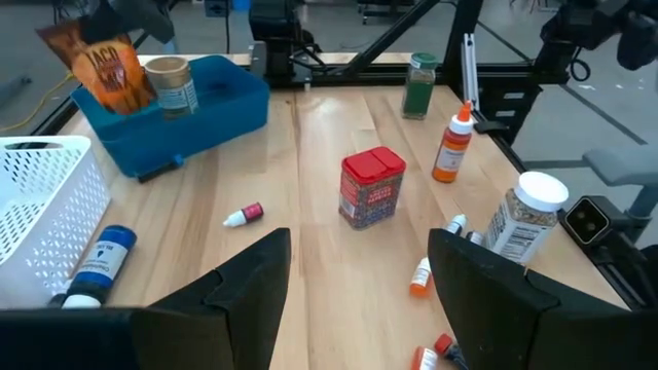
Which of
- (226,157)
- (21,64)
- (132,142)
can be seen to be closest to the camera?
(132,142)

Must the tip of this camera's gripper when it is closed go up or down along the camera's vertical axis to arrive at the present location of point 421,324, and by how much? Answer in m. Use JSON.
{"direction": "down", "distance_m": 0.113}

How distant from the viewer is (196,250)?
37.6cm

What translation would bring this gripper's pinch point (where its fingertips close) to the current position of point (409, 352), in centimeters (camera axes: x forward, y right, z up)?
(19.2, 6.1, -13.1)

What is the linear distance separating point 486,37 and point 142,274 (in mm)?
4079

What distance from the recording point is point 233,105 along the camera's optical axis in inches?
19.85

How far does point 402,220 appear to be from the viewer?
42.2cm

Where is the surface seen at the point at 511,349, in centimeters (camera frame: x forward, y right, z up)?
(6.6, 3.6, -3.3)

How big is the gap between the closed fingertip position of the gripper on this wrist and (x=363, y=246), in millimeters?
286

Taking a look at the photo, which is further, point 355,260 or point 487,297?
point 355,260

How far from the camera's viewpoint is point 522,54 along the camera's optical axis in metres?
3.124

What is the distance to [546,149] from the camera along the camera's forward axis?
207.0 centimetres

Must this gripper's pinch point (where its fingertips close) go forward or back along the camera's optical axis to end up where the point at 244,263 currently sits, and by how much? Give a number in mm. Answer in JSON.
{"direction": "back", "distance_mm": 31}

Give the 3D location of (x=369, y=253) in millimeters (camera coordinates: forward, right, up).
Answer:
(383, 43, -75)

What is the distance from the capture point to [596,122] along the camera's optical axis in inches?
92.15

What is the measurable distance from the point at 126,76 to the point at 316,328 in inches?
14.93

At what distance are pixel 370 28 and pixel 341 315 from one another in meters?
3.817

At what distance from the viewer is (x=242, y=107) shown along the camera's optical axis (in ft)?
1.697

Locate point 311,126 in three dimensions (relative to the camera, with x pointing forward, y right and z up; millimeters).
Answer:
(577, -36, 106)

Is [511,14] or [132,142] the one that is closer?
[132,142]

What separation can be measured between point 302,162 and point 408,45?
10.273ft

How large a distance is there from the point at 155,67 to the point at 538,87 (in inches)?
30.31

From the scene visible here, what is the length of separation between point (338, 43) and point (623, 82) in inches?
99.95

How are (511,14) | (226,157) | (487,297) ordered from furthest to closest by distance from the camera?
1. (511,14)
2. (226,157)
3. (487,297)

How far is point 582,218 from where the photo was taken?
0.396 meters

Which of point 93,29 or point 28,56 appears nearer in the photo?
point 93,29

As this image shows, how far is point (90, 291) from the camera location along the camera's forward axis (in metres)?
0.307
